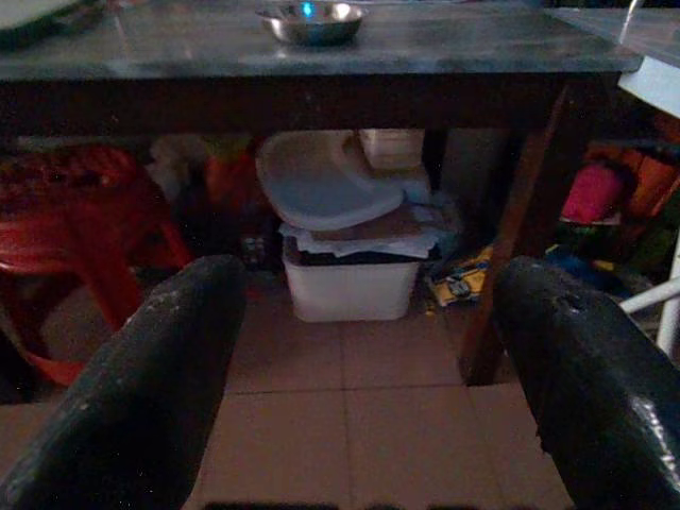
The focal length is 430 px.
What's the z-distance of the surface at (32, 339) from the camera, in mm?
819 mm

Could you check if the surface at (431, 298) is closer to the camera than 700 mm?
No

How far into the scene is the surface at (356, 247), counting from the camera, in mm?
904 mm

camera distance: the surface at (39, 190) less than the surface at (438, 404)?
Yes

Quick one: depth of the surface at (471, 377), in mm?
922 mm

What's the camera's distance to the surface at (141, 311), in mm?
71 mm

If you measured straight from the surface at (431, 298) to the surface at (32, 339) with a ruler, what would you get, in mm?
881 mm

